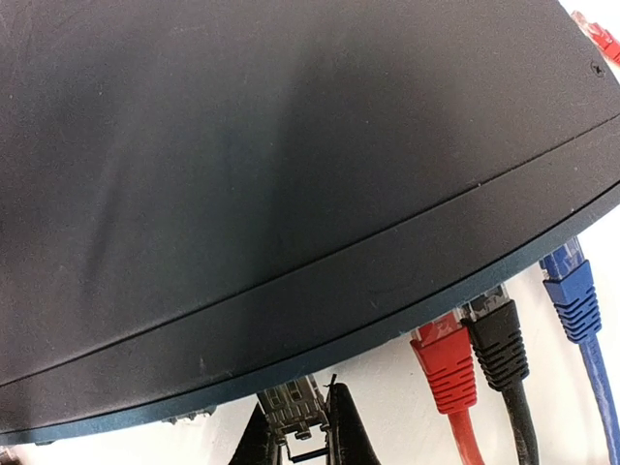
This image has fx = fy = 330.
The surface at (x=388, y=425) vs the surface at (x=79, y=401): is the first one nearer the camera?
No.
What distance separates the small silver metal plug at (x=288, y=399) from the surface at (x=566, y=42)?
Looks like 139 millimetres.
Could you estimate how far the small silver metal plug at (x=288, y=399) is from the camera?
The small silver metal plug at (x=288, y=399) sits about 74 millimetres away.
